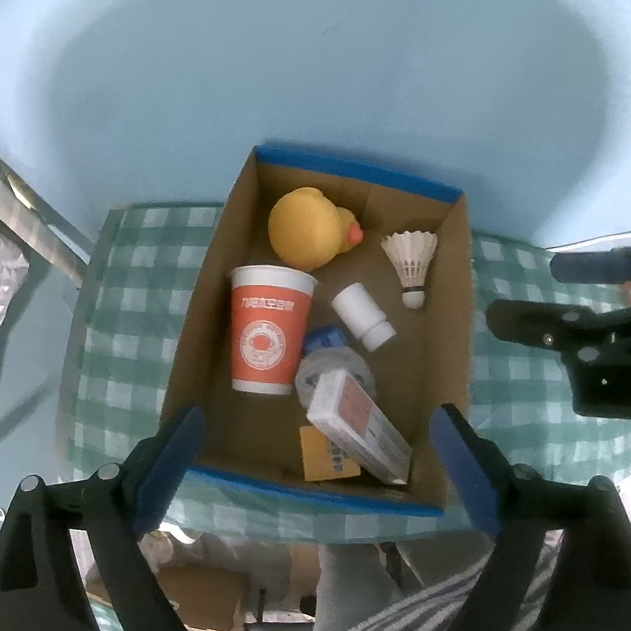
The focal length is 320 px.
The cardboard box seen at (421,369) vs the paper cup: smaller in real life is the paper cup.
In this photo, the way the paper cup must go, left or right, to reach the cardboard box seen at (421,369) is right.
